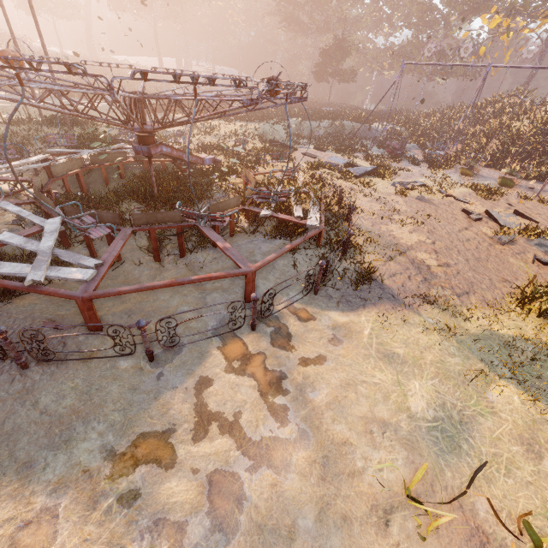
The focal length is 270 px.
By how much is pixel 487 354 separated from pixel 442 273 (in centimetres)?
286

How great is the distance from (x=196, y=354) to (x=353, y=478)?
10.4 feet

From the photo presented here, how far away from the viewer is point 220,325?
5809 mm

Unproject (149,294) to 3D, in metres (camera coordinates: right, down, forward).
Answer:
(-3.04, 0.51, 6.68)

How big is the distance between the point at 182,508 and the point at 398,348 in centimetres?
442

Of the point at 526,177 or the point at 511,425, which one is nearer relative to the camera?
the point at 511,425

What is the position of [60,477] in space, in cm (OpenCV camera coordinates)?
(-271, 258, 347)

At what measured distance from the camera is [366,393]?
15.3 ft

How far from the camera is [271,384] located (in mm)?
4809

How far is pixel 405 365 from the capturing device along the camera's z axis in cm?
517

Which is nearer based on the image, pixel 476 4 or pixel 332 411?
pixel 332 411

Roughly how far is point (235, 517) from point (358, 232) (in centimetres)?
826

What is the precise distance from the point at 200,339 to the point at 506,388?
563 cm

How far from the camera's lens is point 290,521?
10.8ft

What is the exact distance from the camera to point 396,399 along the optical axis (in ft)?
15.1

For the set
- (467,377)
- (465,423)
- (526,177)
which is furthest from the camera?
(526,177)

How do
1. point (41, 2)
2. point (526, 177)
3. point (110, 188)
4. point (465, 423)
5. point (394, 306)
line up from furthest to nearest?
point (41, 2)
point (526, 177)
point (110, 188)
point (394, 306)
point (465, 423)

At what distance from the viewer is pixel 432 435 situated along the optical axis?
4.16 m

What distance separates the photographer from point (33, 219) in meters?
6.90

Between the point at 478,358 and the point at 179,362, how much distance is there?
575 cm

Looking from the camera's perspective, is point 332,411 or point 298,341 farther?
point 298,341

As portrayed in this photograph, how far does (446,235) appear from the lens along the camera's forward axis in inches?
387

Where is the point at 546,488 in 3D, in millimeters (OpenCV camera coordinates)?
(3692, 2903, 3709)
